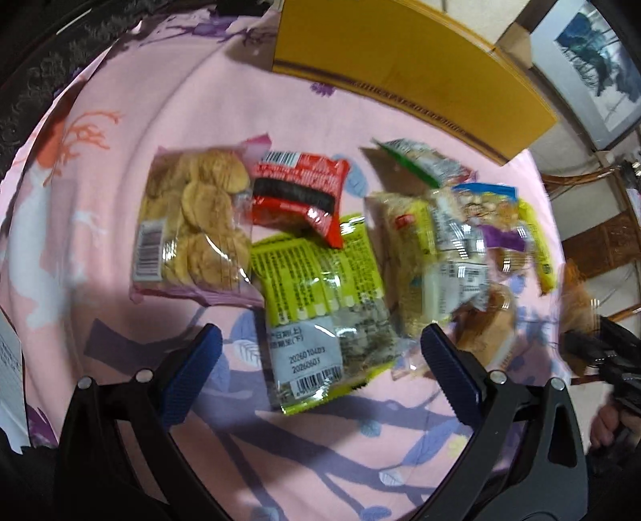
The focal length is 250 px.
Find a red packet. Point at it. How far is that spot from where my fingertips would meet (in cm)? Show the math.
Where the fingertips would meet: at (319, 319), depth ≈ 13.1 cm
Red packet: at (297, 188), depth ≈ 13.7 cm
Ahead = object depth - fingertip depth = 13.7 - 13.1 = 0.6 cm
Right of the fingertips ≈ -1.3 cm
Down from the fingertips ≈ -7.2 cm
Straight-line distance = sqrt(ahead^2 + right^2 + down^2) = sqrt(0.6^2 + (-1.3)^2 + (-7.2)^2) = 7.3 cm
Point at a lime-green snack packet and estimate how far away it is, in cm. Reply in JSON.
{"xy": [330, 333], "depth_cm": 12.3}
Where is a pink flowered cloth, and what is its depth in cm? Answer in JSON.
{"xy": [190, 82], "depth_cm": 17.5}
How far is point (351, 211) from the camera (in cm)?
17.2
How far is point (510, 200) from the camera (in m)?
0.173
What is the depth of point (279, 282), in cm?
12.5
